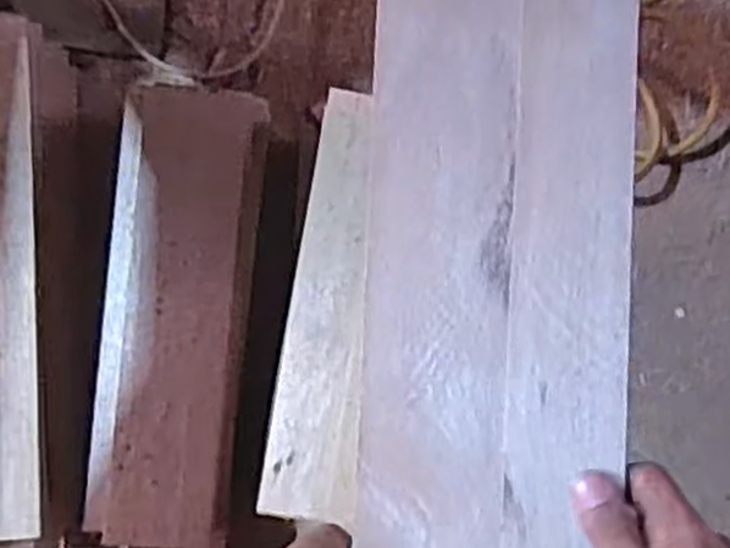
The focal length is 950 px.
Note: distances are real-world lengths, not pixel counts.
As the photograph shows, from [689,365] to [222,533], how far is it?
2.157 ft

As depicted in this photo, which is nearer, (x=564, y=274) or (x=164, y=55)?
(x=564, y=274)

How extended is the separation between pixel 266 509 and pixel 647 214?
645 mm

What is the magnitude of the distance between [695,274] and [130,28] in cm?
80.2

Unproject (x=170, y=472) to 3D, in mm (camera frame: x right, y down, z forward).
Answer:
(-210, 219, 1061)

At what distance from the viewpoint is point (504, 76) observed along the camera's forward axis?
0.486m

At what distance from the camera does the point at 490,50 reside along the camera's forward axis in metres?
0.487

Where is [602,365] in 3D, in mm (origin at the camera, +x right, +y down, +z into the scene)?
(122, 47, 474)

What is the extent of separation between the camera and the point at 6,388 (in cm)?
106.5

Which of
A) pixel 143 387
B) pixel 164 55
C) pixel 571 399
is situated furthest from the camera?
pixel 164 55

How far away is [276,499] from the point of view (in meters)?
1.059

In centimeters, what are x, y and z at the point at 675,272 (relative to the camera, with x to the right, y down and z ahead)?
(43.0, -0.2, 127.6)

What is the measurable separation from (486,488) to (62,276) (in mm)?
779

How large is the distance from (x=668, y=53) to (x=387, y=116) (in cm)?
89.8

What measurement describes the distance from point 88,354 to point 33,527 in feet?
0.672

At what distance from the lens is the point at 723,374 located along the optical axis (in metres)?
1.260

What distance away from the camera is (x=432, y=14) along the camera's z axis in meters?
0.485

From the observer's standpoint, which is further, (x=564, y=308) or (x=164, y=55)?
(x=164, y=55)

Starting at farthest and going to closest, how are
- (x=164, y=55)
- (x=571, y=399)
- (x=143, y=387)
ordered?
(x=164, y=55)
(x=143, y=387)
(x=571, y=399)

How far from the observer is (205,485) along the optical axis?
3.510 feet

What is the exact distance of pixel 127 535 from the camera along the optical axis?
104.9 cm

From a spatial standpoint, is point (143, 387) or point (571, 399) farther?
point (143, 387)

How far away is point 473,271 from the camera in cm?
47.6
